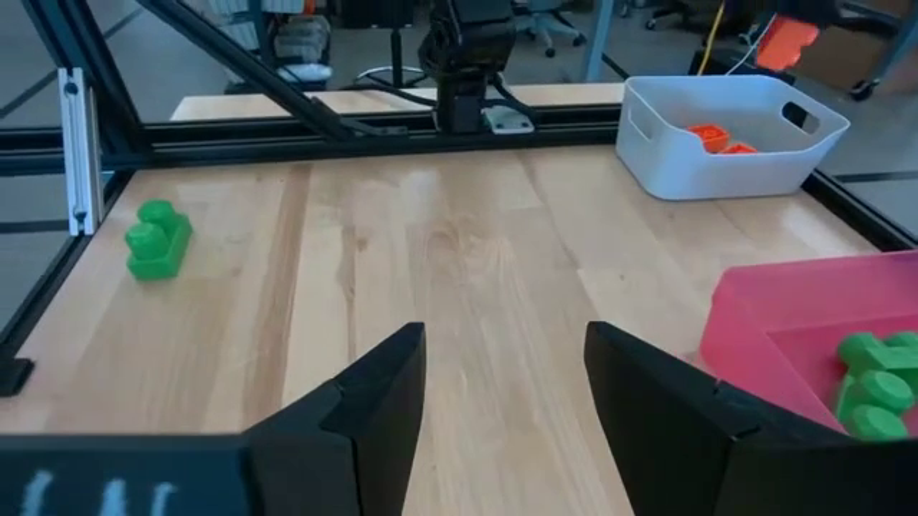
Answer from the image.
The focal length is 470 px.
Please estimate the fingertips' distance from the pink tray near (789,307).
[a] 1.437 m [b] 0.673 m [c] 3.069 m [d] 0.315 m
d

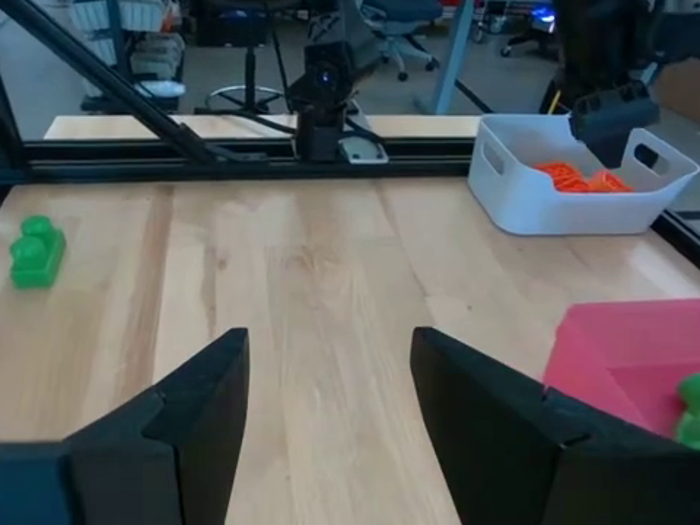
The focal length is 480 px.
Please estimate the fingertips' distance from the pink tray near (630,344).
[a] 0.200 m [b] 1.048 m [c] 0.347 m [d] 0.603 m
c

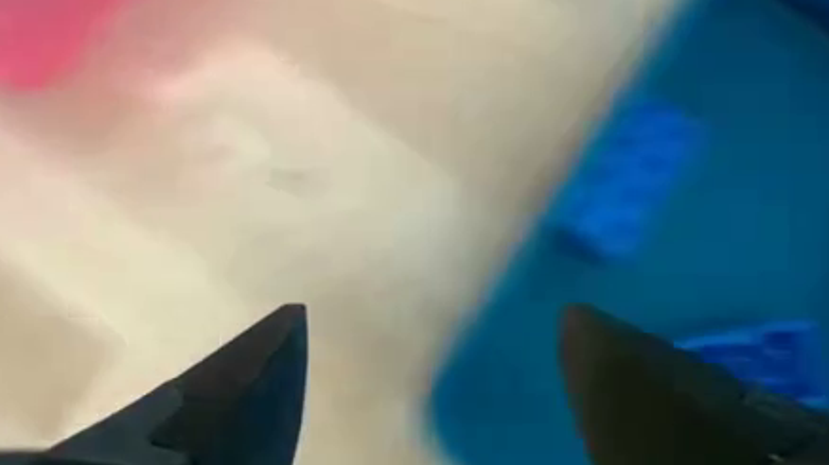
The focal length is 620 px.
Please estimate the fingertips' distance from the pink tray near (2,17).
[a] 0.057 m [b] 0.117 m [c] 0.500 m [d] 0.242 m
d

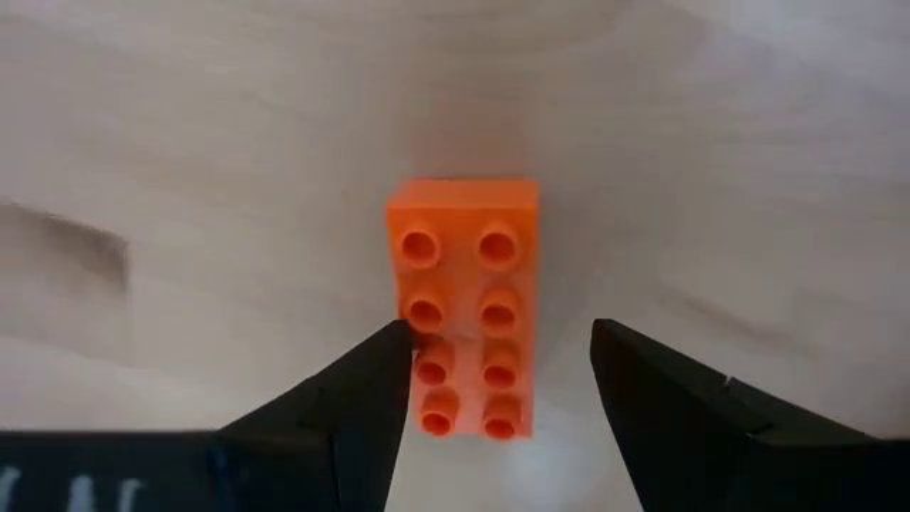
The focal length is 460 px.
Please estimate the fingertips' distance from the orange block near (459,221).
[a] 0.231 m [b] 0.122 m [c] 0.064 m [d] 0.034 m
d

